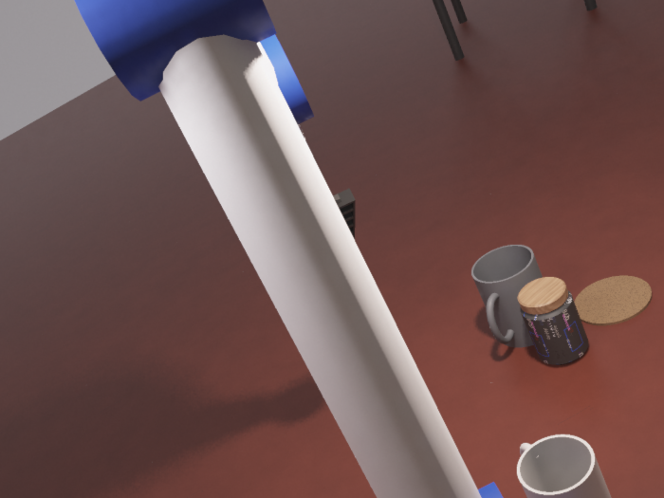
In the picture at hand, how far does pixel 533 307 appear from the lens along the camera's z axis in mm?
997

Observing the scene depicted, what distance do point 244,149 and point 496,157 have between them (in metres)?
1.193

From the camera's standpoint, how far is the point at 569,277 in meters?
1.190

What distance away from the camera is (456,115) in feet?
6.399

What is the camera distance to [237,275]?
1709 millimetres

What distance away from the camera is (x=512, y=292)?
105.8cm

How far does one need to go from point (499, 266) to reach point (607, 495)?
0.418 metres

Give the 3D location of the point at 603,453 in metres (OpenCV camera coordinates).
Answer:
(0.299, 0.225, 0.886)

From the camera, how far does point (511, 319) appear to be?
3.543 feet

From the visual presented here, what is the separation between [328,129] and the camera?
2.287m

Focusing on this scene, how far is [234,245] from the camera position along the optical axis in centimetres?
185.8

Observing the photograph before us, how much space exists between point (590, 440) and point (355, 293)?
1.578 ft

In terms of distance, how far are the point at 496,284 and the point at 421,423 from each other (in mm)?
498

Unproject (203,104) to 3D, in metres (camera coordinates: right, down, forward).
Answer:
(-0.083, -0.093, 0.522)

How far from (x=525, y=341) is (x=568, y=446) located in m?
0.298

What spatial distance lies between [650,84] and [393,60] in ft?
3.661

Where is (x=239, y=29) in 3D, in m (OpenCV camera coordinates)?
(-0.059, -0.141, 0.519)

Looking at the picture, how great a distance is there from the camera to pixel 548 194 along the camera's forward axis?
4.679 ft
